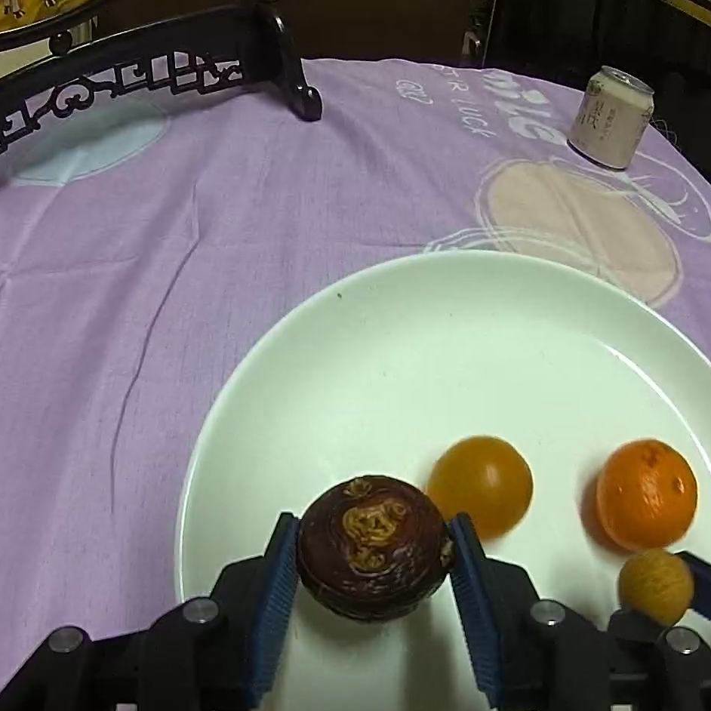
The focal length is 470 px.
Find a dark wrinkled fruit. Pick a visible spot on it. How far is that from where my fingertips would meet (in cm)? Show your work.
Where the fingertips would meet: at (371, 526), depth ≈ 13.1 cm
Dark wrinkled fruit: at (373, 545), depth ≈ 10.7 cm
Ahead = object depth − fingertip depth = 10.7 − 13.1 = -2.4 cm
Right of the fingertips ≈ 0.1 cm
Down from the fingertips ≈ -0.2 cm
Distance = √(ahead² + right² + down²) = √((-2.4)² + 0.1² + (-0.2)²) = 2.4 cm
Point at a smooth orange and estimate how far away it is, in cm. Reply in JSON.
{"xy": [646, 494], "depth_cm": 14.4}
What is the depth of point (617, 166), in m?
0.344
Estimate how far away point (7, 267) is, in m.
0.218
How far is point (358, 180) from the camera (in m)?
0.282
